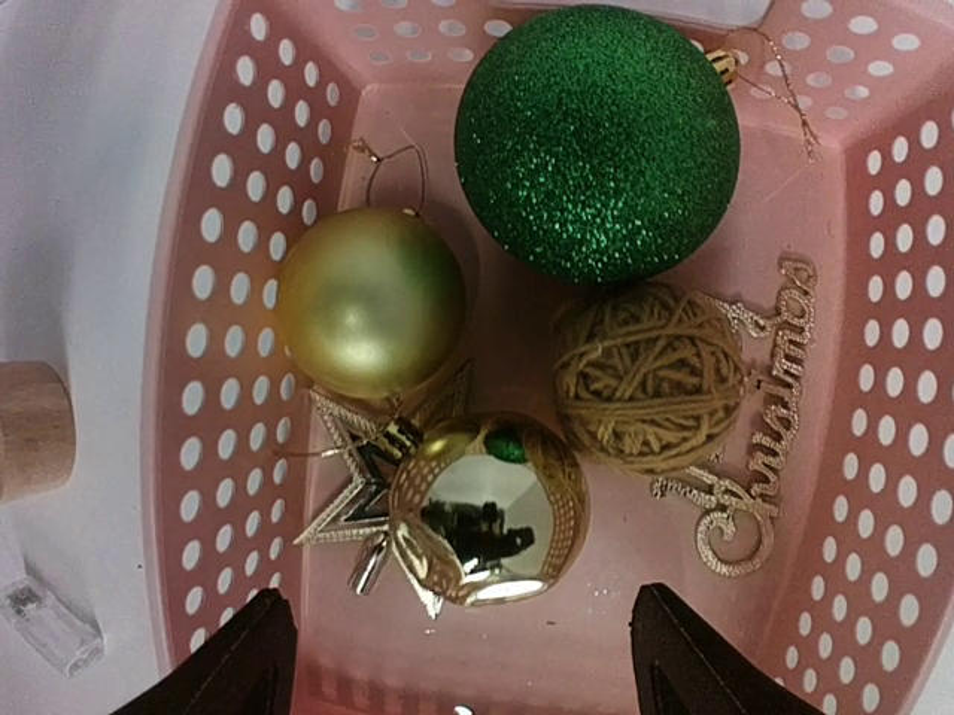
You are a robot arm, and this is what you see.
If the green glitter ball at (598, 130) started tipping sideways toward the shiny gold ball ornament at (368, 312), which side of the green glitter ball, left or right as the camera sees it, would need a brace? left
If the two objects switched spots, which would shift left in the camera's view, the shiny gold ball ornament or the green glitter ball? the green glitter ball
